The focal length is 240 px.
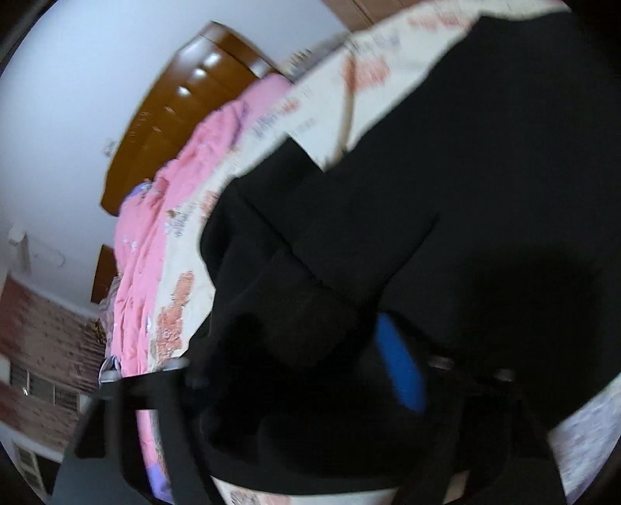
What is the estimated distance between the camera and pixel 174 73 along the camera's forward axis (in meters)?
1.034

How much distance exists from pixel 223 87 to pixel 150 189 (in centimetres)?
77.3

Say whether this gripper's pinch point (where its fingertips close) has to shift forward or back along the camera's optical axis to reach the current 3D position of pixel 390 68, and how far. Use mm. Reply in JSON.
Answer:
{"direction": "forward", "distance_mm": 80}

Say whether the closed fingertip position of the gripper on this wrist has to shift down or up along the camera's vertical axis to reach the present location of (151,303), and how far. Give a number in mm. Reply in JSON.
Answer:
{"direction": "down", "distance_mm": 105}

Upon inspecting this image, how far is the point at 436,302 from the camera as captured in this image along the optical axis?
111 mm

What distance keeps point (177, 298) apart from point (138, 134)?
1666 millimetres

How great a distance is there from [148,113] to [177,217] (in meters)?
1.412

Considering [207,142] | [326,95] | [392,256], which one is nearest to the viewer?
[392,256]

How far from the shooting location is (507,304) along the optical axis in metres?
0.085

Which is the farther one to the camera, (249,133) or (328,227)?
(249,133)

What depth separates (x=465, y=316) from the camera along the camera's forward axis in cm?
9.8

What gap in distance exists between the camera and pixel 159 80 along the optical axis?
1.040 meters

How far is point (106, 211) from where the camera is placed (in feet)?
5.197

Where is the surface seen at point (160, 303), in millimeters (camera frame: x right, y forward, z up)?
(-269, 371, -87)

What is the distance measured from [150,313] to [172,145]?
131.7 cm

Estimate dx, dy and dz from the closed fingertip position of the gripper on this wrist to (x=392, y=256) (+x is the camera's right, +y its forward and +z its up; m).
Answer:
(0.049, 0.004, 0.035)

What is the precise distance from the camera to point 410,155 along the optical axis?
0.138 meters

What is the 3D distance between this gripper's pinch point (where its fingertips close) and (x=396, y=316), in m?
0.049

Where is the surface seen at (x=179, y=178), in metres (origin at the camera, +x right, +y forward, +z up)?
(-0.650, 1.030, 0.390)

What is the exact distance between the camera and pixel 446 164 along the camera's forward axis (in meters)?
0.121

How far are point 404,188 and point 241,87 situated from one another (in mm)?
1534

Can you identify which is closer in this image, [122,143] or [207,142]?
[207,142]

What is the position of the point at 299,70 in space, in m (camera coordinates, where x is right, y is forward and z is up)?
(-0.054, 1.095, 1.085)

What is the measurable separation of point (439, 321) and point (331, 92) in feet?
1.003

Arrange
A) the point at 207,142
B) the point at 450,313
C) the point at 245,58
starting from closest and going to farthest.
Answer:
the point at 450,313, the point at 207,142, the point at 245,58

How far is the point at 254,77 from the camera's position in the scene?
1161 mm

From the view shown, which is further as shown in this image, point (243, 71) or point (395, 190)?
point (243, 71)
